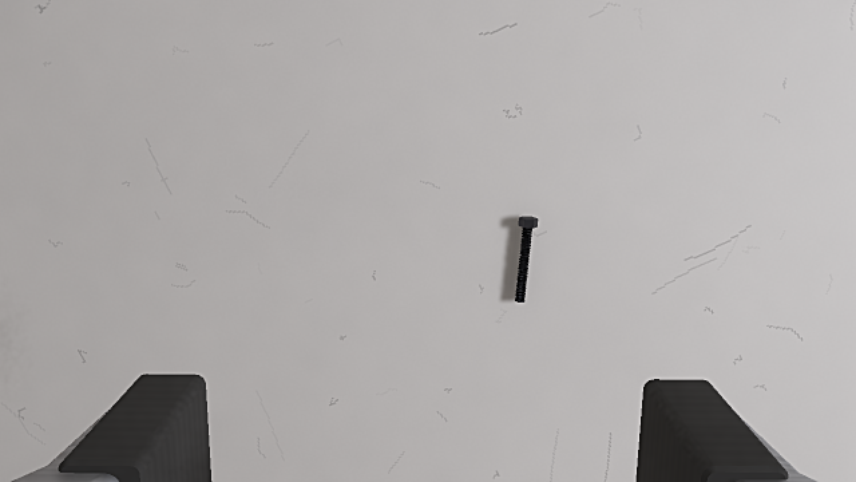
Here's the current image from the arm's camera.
the surface at <792, 102> lateral position vs fingertips (cm; positive means right)	10
remaining gripper advance to the bolt (cm)	11
the surface at <792, 102> vert. offset from the gripper's centerline, wrist cam (cm; count down as positive)	-4
end effector aim correction toward the bolt (cm; positive means right and down)	[3, 0]
forward gripper travel left to the surface at <792, 102> (cm)	11
end effector to the surface at <52, 301> axial (cm)	11
the surface at <52, 301> sideways correction (cm; use signs: + is right)	-11
gripper advance to level with the surface at <423, 422> (cm)	11
